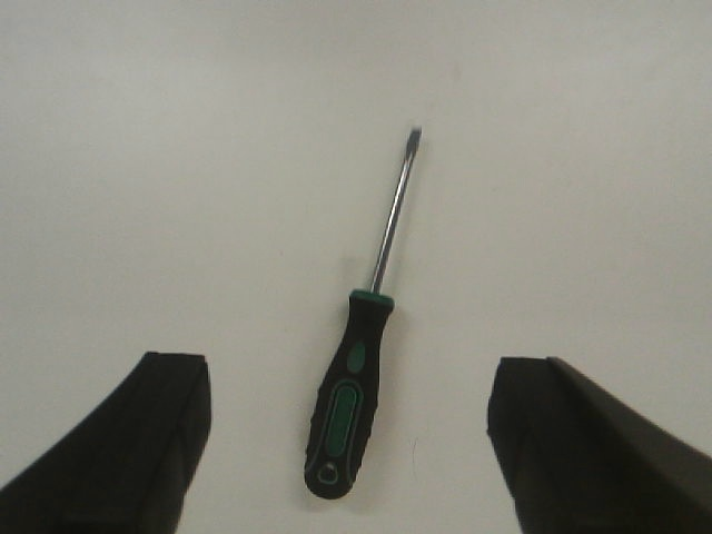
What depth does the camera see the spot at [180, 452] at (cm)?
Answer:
About 9.4 cm.
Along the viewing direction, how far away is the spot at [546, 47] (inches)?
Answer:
About 13.0 in.
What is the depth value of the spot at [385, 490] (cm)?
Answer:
About 30.3 cm.
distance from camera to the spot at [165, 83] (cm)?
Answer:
About 35.0 cm.
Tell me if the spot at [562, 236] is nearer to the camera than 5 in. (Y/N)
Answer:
N.
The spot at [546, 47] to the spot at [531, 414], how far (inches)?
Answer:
About 11.5 in.
